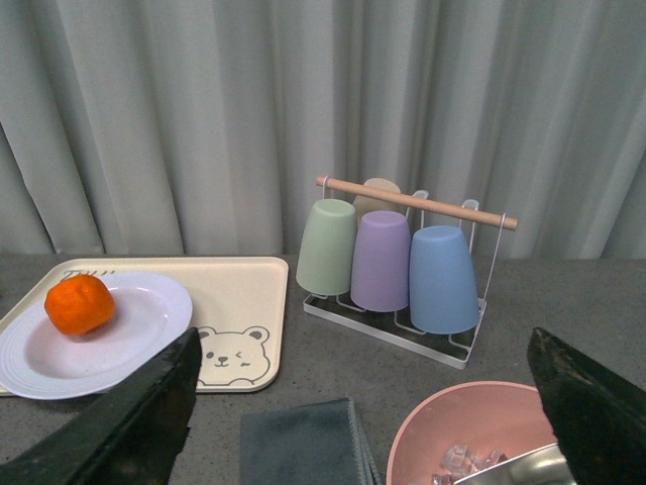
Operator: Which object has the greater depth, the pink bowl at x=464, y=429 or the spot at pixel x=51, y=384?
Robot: The spot at pixel x=51, y=384.
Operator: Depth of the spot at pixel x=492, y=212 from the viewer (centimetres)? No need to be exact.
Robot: Approx. 72 cm.
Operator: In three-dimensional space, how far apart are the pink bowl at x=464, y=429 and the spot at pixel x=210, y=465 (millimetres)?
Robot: Approx. 238 mm.
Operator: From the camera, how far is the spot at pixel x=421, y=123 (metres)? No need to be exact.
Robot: Approx. 0.64 m.
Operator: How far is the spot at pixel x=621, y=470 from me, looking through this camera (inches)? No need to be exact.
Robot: Approx. 3 in.
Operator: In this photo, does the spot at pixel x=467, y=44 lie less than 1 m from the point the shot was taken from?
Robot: Yes.
